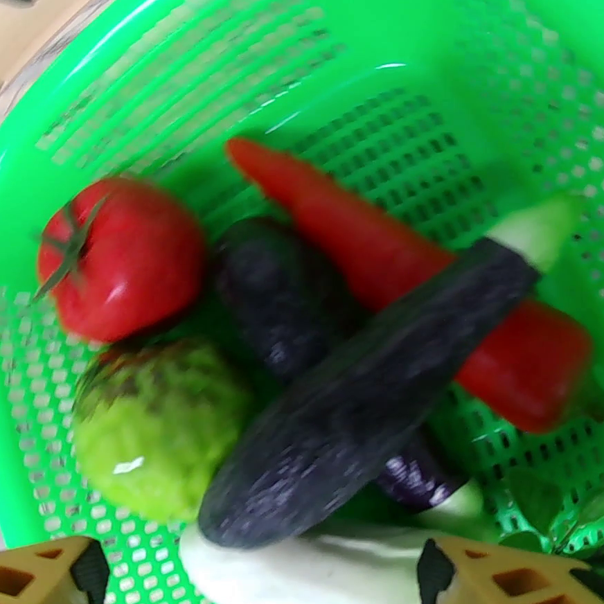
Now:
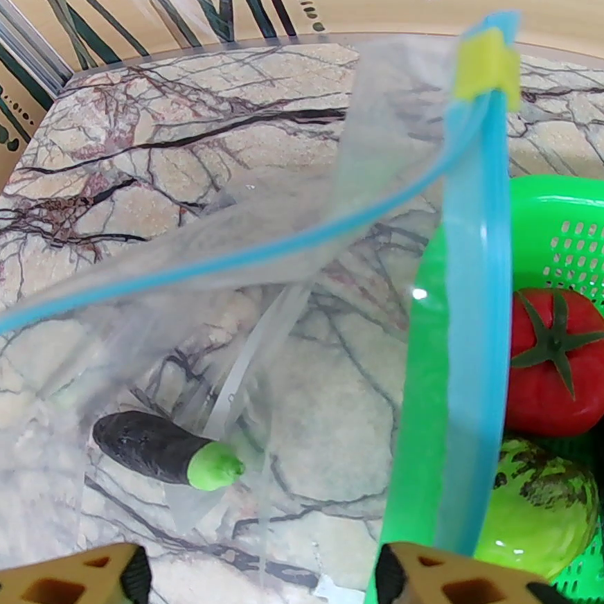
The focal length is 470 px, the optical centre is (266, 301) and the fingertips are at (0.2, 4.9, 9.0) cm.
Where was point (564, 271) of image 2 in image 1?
[103, 166]
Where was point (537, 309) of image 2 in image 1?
[55, 230]
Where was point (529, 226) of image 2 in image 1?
[21, 173]
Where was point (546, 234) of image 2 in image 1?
[41, 161]
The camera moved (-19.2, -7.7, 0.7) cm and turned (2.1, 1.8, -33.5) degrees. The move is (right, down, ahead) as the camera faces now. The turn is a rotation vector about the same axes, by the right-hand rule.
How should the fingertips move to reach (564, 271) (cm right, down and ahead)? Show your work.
In image 1: (103, 166)
Lens distortion: too large to triangulate
Estimated depth: about 20.3 cm
Right of the camera: about 15.4 cm
Down from the camera: about -1.6 cm
From the fingertips = (right, down, depth) - fingertips = (15.4, -1.6, 20.3) - (0.2, 4.9, 9.0) = (15.2, -6.5, 11.3) cm
Would the fingertips close on that exact spot? no
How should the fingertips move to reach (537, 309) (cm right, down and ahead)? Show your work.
In image 1: (55, 230)
Lens distortion: too large to triangulate
Estimated depth: about 18.4 cm
Right of the camera: about 12.2 cm
Down from the camera: about 0.3 cm
From the fingertips = (right, down, depth) - fingertips = (12.2, 0.3, 18.4) - (0.2, 4.9, 9.0) = (12.0, -4.6, 9.4) cm
Would the fingertips close on that exact spot? no
